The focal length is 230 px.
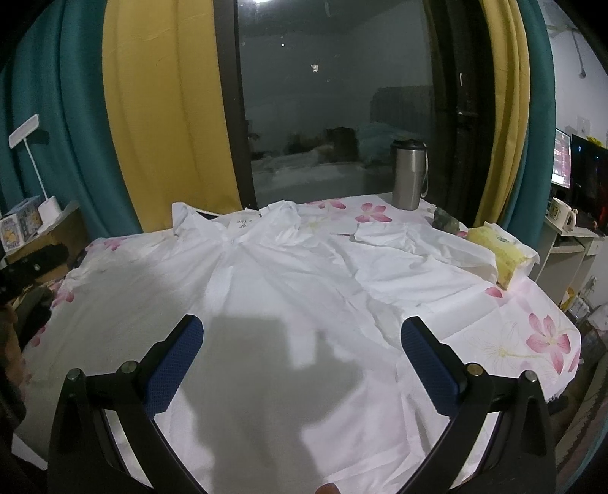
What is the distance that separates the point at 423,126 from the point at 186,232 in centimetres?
103.1

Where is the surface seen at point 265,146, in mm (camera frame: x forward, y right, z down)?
(634, -108, -308)

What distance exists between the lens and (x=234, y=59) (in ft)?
1.335

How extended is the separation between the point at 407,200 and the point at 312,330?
0.395 metres

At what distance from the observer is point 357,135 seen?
756 millimetres

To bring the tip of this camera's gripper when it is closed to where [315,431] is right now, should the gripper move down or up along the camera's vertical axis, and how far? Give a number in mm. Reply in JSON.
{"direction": "down", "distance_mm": 122}

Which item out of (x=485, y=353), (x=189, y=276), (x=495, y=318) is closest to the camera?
(x=485, y=353)

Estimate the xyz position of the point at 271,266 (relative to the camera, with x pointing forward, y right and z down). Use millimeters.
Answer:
(362, -48, 24)

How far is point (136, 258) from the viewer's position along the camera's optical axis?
0.425 m

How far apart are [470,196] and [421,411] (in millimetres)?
909

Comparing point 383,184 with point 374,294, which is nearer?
point 374,294

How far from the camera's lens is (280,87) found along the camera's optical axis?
545 mm

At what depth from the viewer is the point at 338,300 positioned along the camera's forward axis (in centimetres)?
28.9

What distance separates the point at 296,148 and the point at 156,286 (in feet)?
1.882

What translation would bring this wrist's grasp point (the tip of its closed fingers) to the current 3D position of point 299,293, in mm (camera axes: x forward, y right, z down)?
(180, -5, 21)

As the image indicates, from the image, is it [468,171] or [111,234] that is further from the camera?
[468,171]

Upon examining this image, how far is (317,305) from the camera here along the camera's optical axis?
28.8 cm

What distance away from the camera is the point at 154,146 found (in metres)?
0.403

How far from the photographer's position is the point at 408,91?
0.730 m

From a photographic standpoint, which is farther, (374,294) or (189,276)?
(189,276)

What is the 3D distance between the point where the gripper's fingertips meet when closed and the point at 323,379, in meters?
0.118

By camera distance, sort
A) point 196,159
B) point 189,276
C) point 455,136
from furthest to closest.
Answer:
point 455,136 > point 196,159 > point 189,276

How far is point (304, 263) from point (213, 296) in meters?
0.148

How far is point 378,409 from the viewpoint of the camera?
0.555 ft

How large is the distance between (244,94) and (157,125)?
0.816ft

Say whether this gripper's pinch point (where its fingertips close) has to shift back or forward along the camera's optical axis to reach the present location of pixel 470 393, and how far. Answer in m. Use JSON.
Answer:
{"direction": "back", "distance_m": 0.081}

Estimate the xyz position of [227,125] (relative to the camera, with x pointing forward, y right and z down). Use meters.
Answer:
(0.475, -0.177, -0.296)
